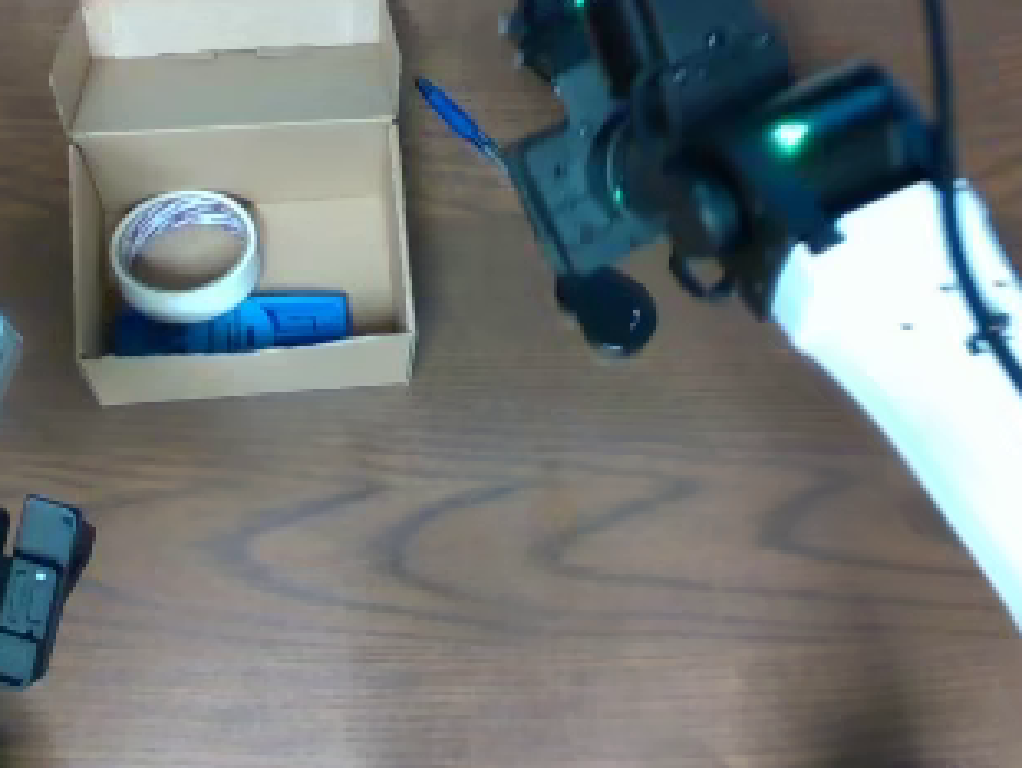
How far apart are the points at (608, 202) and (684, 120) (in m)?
0.115
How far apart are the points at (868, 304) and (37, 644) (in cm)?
30.8
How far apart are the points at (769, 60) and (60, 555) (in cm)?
32.0
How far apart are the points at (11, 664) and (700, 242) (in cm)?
28.8
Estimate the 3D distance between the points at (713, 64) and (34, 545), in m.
0.306
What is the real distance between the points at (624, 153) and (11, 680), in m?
0.325
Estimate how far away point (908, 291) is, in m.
0.483
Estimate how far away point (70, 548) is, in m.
0.538
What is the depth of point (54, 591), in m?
0.534
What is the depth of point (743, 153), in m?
0.513
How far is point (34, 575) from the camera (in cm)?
53.5
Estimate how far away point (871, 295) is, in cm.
48.5
